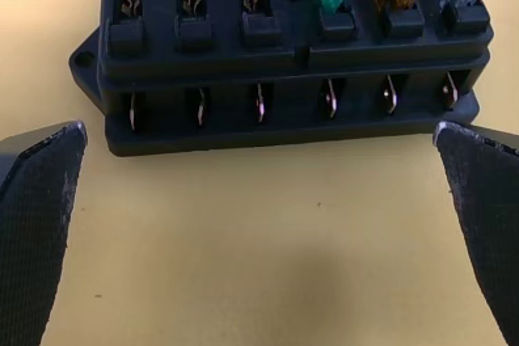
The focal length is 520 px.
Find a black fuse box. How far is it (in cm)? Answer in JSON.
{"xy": [216, 50], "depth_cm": 12.6}
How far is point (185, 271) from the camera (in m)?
0.13
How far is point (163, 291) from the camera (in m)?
0.12
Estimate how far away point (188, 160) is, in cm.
14.6
